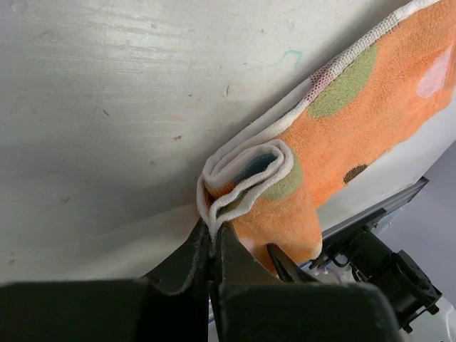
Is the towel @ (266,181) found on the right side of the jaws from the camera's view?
yep
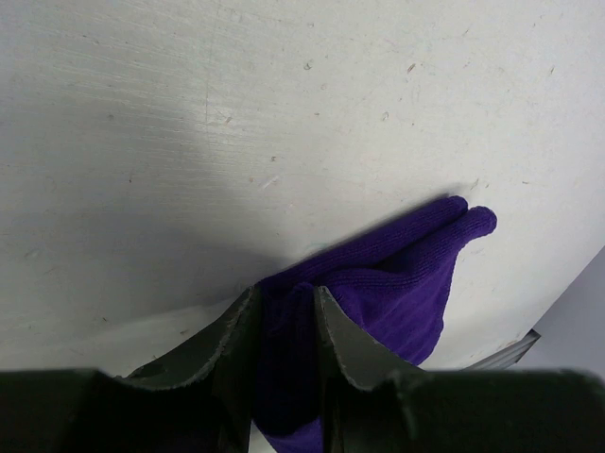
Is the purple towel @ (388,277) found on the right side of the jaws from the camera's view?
yep
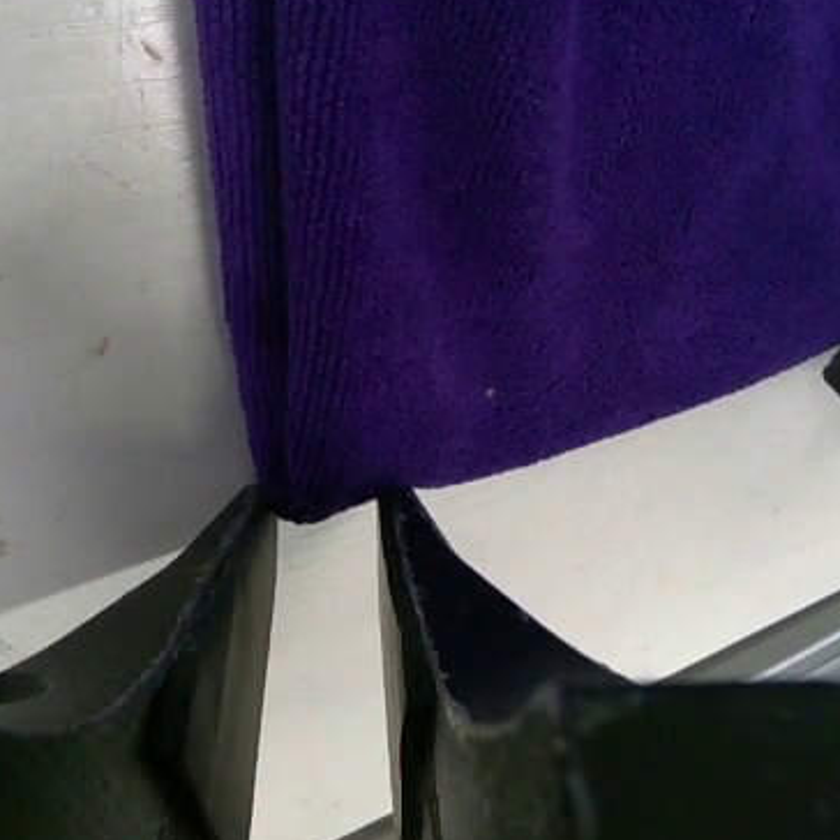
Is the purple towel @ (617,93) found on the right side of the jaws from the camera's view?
yep
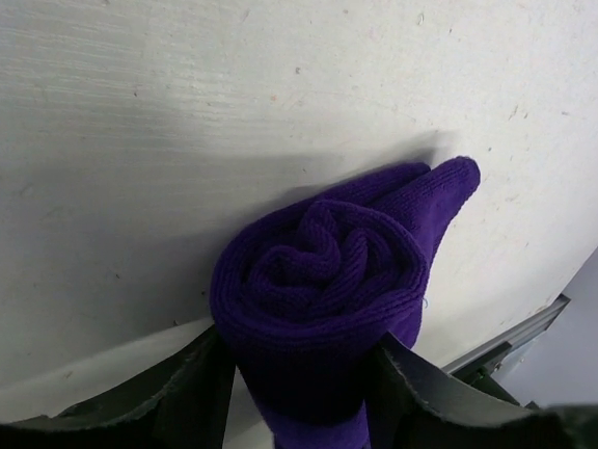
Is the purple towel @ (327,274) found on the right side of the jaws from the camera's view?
yep
